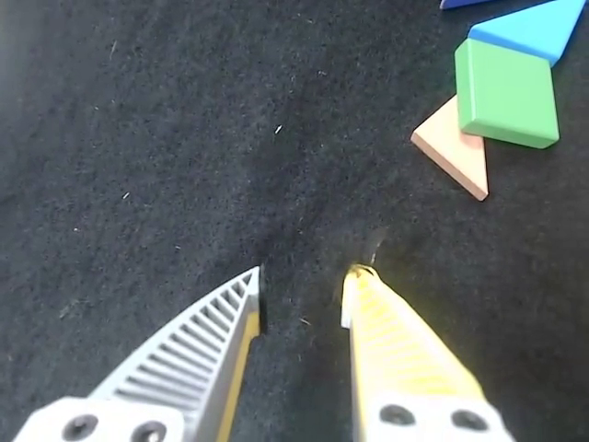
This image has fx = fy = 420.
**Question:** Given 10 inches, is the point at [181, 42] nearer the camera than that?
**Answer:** Yep

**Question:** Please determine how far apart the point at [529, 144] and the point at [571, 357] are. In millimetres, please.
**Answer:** 72

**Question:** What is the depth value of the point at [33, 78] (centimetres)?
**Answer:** 18.6

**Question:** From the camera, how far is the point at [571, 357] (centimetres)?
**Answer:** 13.4

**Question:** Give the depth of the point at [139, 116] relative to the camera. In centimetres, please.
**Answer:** 17.5

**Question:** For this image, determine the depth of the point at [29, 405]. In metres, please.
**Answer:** 0.151

